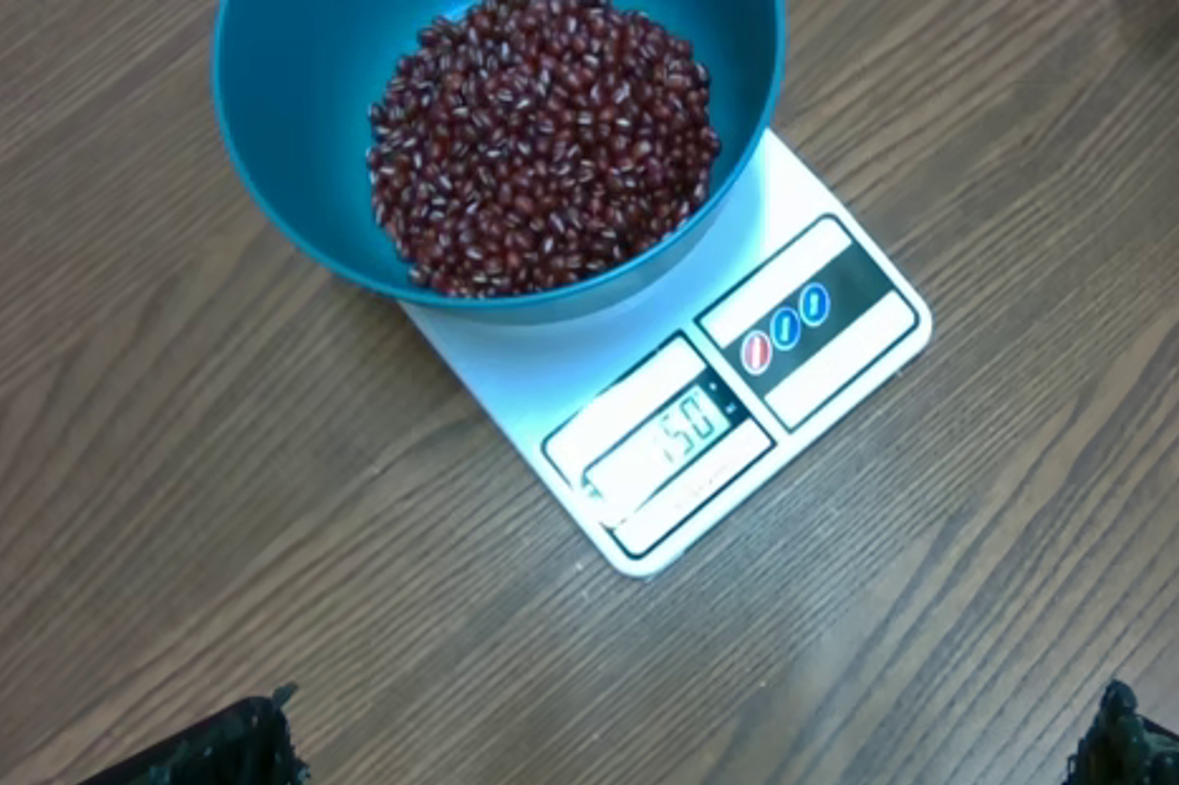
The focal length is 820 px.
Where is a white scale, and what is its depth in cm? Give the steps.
Position in the image: (657, 400)
Edges: (520, 450), (832, 193)
Apparent size = sqrt((832 - 520)^2 + (450 - 193)^2) = 404 px
Actual size: about 15.2 cm
Distance from the camera = focal length * actual size / apparent size = 820 * 15.2 / 404 = 30.9 cm
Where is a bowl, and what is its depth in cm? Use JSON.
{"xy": [304, 51], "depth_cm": 26.6}
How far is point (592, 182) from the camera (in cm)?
27.4
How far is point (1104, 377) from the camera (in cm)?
31.8
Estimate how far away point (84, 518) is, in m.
0.31
